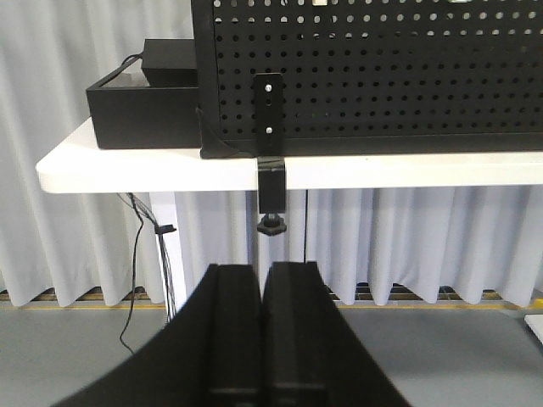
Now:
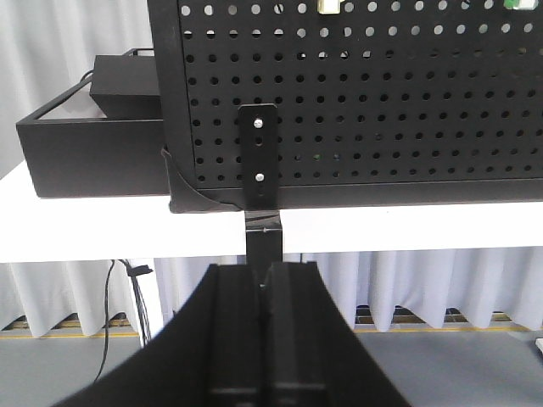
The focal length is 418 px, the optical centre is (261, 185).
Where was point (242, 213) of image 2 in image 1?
[255, 159]
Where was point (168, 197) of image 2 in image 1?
[199, 147]
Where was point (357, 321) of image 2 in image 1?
[357, 298]
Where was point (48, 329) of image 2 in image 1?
[73, 300]
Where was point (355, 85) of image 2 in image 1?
[340, 59]
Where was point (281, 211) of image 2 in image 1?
[285, 158]
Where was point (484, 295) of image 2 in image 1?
[476, 273]
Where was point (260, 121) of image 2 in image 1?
[269, 86]
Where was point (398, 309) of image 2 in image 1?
[395, 287]
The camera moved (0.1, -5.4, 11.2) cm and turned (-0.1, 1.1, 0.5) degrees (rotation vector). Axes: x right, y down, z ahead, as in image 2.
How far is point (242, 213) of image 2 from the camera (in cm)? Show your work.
Same point in image 1: (255, 159)
Lens distortion: small
Corrected for the turn = (255, 159) rotated by (0.1, -1.1, -0.5) degrees = (247, 158)
Parallax in y = 158 - 213 = -55 px
Pixels from centre = 158 - 185 = -27 px
Depth = (focal length × move down - pixels from centre × move ahead) / parallax = (418 × (-5.4) - (-27) × 11.2) / (-55) = (-2257.2 - (-302.4)) / (-55) = -1954.8 / (-55) = 35.5 cm
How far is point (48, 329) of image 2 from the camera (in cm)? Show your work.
Same point in image 1: (73, 300)
Lens distortion: small
Corrected for the turn = (73, 300) rotated by (0.1, -1.1, -0.5) degrees = (64, 302)
Parallax in y = 302 - 329 = -27 px
Pixels from centre = 302 - 185 = 117 px
Depth = (focal length × move down - pixels from centre × move ahead) / parallax = (418 × (-5.4) - 117 × 11.2) / (-27) = (-2257.2 - 1310.4) / (-27) = -3567.6 / (-27) = 132.1 cm
